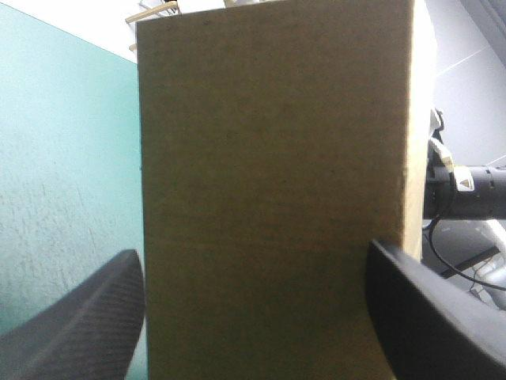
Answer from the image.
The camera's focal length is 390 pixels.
distance camera the teal-green cover at (x=71, y=202)
Roughly is fine. Say it as you would aloud.
=> forty-eight centimetres
Tell me whether the teal-green cover at (x=71, y=202) is left or right of the end effector.
=> left
